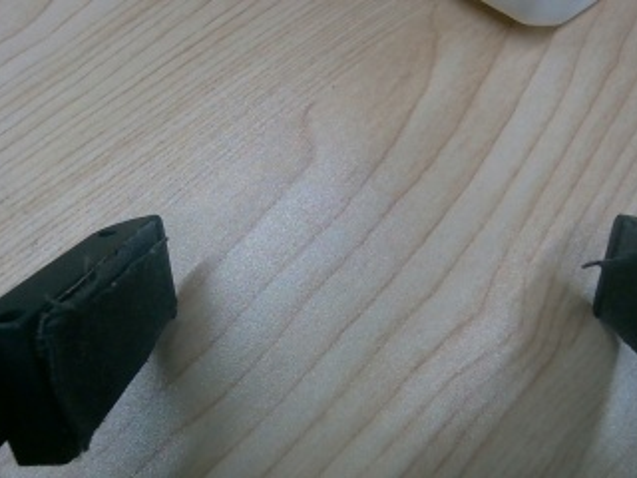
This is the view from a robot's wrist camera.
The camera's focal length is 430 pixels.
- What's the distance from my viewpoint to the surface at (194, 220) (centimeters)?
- Roughly 10.6cm.
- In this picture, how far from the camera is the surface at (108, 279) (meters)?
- Roughly 0.067m.
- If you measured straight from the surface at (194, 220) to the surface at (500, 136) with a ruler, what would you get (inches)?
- Roughly 3.2in.
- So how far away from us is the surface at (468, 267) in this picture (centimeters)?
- Roughly 9.7cm.
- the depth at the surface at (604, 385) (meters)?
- Roughly 0.086m.
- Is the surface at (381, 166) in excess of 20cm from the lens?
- No.
